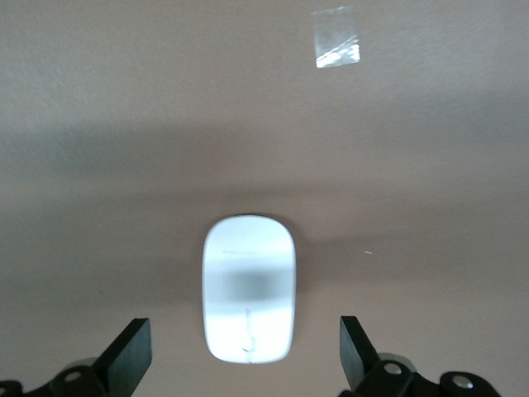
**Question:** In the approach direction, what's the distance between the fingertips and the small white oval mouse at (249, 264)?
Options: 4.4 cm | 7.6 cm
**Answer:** 4.4 cm

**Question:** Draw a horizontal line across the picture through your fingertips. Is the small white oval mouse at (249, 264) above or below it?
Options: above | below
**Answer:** above

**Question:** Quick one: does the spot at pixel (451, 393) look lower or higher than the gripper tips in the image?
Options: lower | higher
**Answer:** lower

